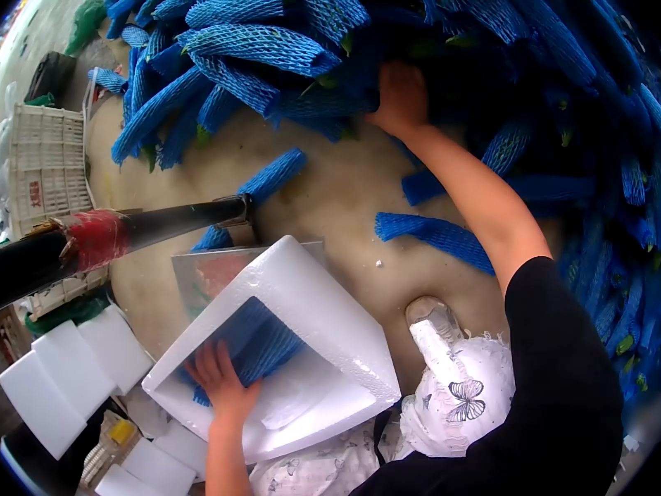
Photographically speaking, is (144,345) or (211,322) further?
(144,345)

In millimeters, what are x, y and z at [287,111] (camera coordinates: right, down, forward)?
(-67, -212, 351)

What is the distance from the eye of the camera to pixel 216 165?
17.65 inches

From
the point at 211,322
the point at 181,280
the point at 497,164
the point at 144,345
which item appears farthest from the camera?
the point at 144,345

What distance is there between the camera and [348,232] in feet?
1.50

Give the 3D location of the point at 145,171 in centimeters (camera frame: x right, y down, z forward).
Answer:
(-42.0, -16.9, 44.5)

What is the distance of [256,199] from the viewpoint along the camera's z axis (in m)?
0.42

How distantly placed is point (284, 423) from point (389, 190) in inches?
16.92

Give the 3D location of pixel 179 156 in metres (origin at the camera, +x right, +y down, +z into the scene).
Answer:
(-0.307, -0.186, 0.428)

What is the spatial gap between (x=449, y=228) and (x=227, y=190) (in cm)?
42.4

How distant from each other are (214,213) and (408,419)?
0.33 meters

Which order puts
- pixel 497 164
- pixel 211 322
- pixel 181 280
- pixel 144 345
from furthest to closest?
pixel 144 345 → pixel 181 280 → pixel 497 164 → pixel 211 322

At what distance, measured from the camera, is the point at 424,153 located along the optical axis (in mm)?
306

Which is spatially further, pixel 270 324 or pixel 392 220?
pixel 392 220

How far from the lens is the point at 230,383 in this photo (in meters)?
0.32

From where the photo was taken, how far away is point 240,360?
0.33m

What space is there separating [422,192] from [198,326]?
405 mm

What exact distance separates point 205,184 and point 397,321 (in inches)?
18.77

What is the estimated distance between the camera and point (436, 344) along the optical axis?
0.26 meters

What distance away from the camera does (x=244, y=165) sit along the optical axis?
44.9cm

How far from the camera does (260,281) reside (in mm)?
228

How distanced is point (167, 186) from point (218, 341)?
0.36 metres
